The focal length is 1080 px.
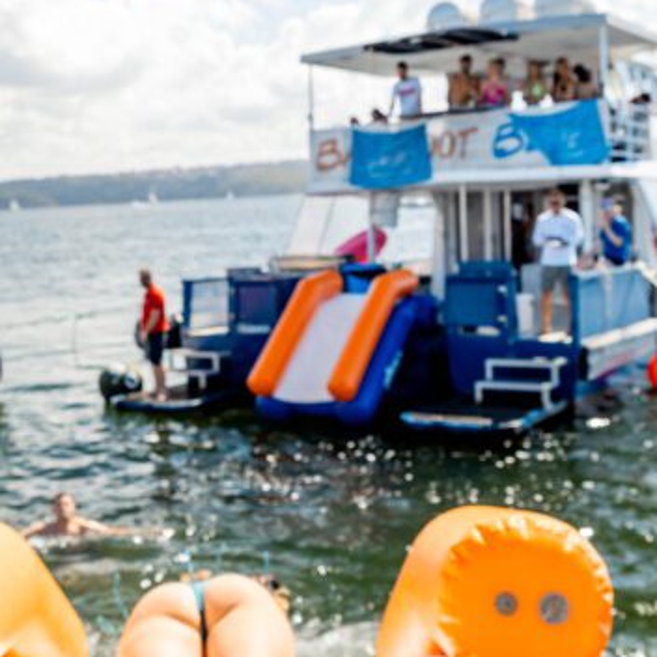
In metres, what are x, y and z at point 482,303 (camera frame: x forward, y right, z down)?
(13.83, 1.92, -0.32)

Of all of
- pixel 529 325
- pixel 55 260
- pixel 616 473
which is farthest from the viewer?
pixel 55 260

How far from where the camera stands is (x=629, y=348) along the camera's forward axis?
1633cm

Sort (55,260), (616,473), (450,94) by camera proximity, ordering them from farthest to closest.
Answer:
(55,260)
(450,94)
(616,473)

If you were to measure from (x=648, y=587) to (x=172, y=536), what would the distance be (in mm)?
4182

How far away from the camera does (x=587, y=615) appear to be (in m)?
3.91

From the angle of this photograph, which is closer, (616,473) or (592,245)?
(616,473)

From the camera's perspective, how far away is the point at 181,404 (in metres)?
15.0

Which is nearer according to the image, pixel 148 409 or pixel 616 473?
pixel 616 473

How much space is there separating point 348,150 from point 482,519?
511 inches

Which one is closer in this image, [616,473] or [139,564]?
[139,564]

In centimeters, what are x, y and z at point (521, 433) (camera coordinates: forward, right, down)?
(1313, 228, 125)

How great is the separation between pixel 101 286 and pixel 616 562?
136 ft

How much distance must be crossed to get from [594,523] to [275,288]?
21.0ft

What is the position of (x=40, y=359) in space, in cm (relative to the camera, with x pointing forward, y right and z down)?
(2327, -635, 68)

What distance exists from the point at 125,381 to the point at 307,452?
4.64 meters

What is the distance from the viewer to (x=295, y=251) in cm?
1817

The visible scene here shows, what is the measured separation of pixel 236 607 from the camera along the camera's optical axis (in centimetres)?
439

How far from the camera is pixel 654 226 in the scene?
18.0m

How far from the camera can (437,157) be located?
1616cm

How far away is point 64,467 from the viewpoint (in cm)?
1300

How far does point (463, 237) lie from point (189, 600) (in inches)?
525

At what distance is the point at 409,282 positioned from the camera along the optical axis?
14.6 meters
